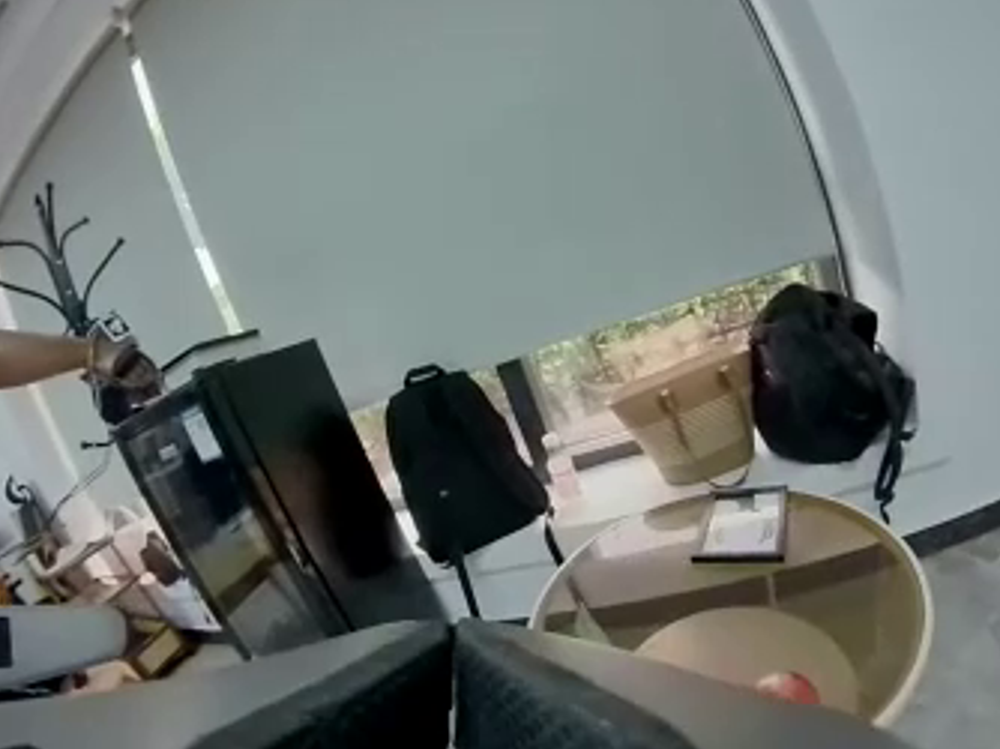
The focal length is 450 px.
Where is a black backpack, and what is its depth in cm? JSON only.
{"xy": [465, 480], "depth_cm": 123.4}
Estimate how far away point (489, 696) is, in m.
0.091
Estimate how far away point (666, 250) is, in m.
1.098
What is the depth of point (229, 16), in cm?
123.0
